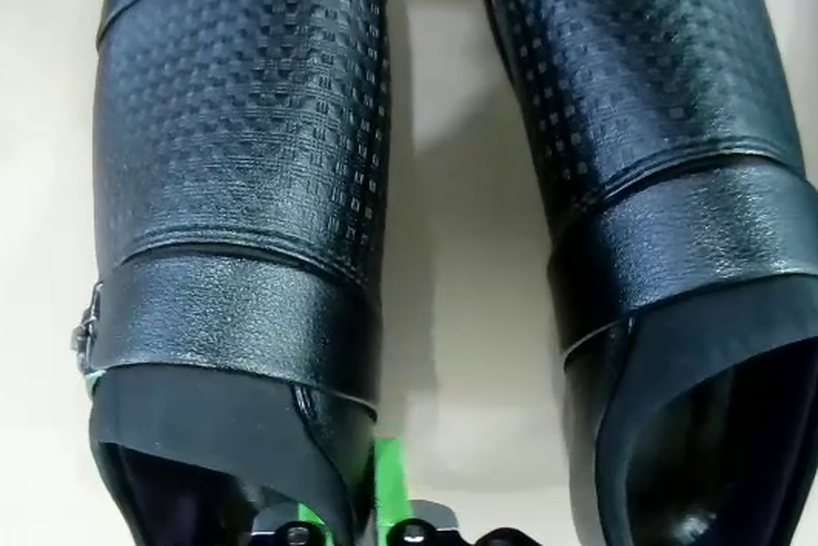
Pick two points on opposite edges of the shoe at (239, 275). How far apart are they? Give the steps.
True size ≈ 6.4 cm
Endpoints: (98, 269), (378, 281)
Apparent size = √((378 - 98)² + (281 - 269)²) = 280 px
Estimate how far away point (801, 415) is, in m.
0.109
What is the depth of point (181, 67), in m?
0.113
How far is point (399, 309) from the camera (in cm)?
19.2
